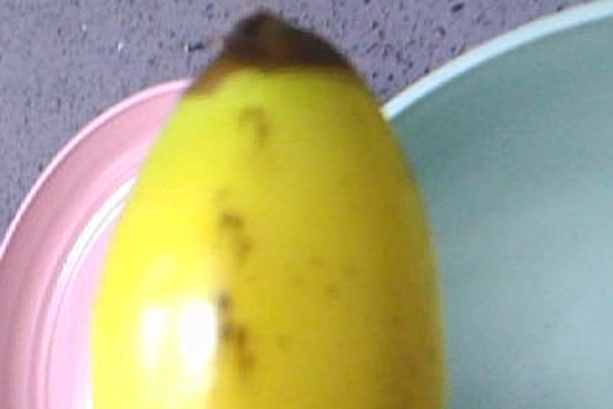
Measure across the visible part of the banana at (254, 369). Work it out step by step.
Actual size ≈ 3.3 cm
Endpoints: (92, 369), (442, 369)
Size in pixels = 442 − 92 = 350 px
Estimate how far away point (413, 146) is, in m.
0.203
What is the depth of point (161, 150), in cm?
9.1
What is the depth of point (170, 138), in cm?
9.1
